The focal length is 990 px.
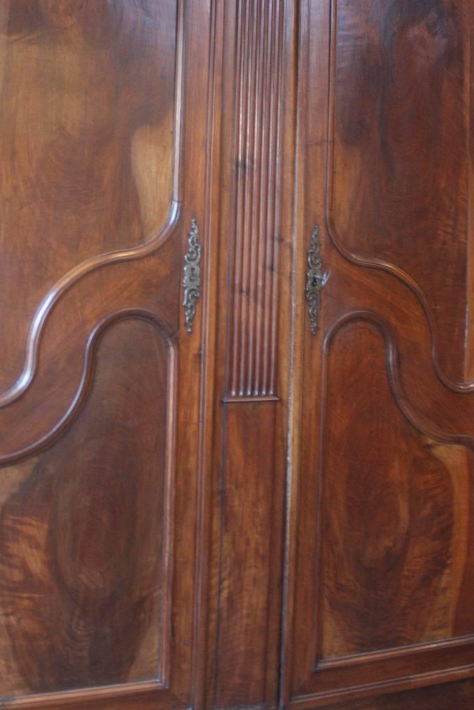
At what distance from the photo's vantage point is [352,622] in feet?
6.96

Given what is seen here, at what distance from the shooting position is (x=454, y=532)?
2230mm

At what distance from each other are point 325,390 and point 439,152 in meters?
0.57

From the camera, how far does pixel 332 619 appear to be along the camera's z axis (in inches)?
82.5

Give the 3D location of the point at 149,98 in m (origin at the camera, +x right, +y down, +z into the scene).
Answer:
(-0.16, -0.48, 1.80)

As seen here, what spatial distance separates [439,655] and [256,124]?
1210 mm

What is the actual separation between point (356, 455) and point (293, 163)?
62 cm

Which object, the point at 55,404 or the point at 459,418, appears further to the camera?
the point at 459,418

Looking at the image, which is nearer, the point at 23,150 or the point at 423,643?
the point at 23,150

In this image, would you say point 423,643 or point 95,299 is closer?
point 95,299

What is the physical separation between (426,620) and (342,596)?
0.78ft

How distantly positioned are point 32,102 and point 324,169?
59cm

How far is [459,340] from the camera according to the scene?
218cm

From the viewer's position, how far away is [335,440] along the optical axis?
6.72 ft

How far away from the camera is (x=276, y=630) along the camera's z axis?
203cm

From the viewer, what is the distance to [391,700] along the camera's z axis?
2.20 m

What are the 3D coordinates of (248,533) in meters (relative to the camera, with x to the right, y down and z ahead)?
(0.02, 0.34, 1.99)

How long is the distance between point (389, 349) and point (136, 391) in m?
0.55

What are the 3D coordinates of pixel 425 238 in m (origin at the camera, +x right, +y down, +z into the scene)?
(0.40, -0.25, 2.09)

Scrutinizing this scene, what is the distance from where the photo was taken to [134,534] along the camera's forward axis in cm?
191

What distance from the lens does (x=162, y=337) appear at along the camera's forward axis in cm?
187
